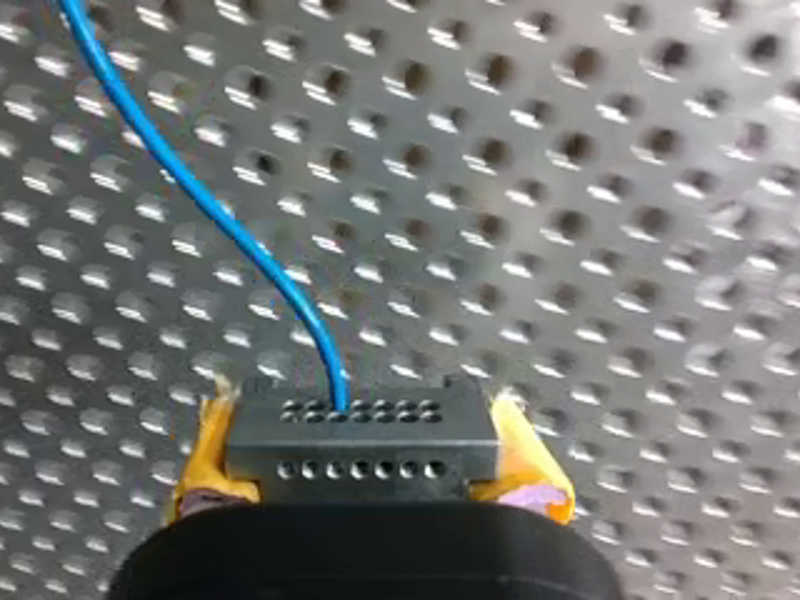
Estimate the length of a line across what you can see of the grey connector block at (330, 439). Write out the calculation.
True span ≈ 4.0 cm
Endpoints: (228, 441), (495, 437)
Span in pixels = √((495 − 228)² + (441 − 437)²) = 267 px
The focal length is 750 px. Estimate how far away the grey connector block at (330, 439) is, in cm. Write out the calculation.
Depth = focal length × true span / span in pixels = 750 × 4.0 / 267 = 11.2 cm
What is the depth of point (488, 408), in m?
0.119
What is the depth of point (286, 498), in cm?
11.3
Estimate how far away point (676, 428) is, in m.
0.218
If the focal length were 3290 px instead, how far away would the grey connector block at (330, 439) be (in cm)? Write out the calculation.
Depth = focal length × true span / span in pixels = 3290 × 4.0 / 267 = 49.3 cm
